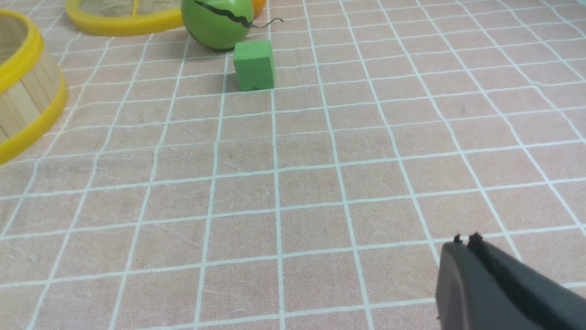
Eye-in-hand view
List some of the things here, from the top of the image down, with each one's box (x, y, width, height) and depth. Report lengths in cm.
green watermelon toy: [181, 0, 102, 50]; 43.3 cm
yellow round tray: [0, 10, 68, 155]; 36.3 cm
green cube: [233, 40, 42, 51]; 38.8 cm

